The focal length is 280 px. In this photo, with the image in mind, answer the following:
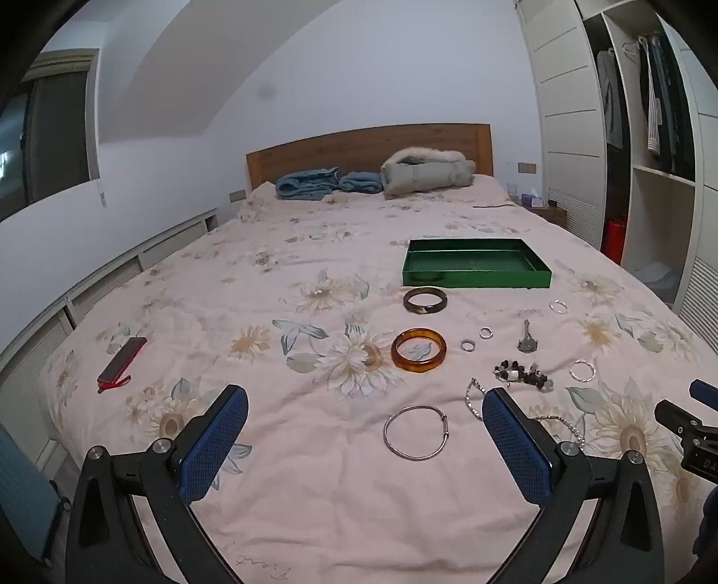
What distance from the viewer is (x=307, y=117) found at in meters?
1.684

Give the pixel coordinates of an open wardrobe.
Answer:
(651, 135)

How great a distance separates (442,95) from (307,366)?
2.052 metres

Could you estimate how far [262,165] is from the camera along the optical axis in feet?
6.142

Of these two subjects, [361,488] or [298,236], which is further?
[298,236]

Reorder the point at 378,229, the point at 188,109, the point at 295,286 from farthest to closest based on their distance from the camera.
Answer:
the point at 188,109
the point at 378,229
the point at 295,286

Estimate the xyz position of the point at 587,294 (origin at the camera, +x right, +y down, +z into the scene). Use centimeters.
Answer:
(42.9, -2.2, 40.5)

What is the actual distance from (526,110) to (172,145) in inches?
106.91

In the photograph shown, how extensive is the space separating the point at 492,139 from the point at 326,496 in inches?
86.87

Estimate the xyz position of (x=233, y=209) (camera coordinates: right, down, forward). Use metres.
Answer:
(-1.150, -0.845, 2.124)

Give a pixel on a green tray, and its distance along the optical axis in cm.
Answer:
[476, 282], 48.6 cm

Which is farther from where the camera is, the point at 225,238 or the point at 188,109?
the point at 188,109

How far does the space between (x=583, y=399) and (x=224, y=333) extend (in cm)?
56.1

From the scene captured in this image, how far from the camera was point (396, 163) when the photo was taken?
1484 mm

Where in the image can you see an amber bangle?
[418,349]

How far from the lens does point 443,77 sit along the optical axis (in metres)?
1.423

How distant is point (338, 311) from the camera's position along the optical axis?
0.476 m

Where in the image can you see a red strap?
[113, 385]

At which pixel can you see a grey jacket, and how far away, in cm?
(426, 173), 137.7 cm

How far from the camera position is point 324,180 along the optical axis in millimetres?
1596

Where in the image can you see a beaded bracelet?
(523,374)

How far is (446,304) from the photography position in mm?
454

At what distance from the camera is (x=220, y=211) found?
2.136 m
